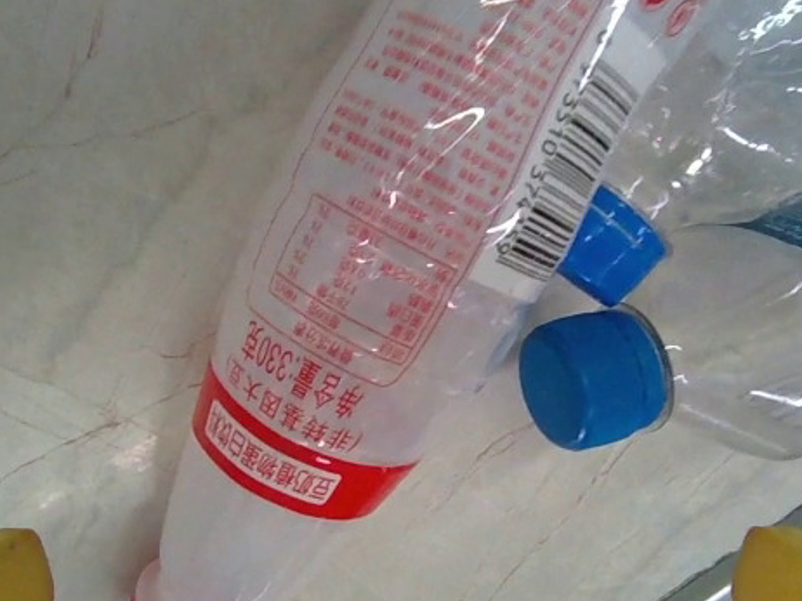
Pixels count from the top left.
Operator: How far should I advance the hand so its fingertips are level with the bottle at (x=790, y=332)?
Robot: 6.2 centimeters
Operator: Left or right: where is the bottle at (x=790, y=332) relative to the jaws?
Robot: Right
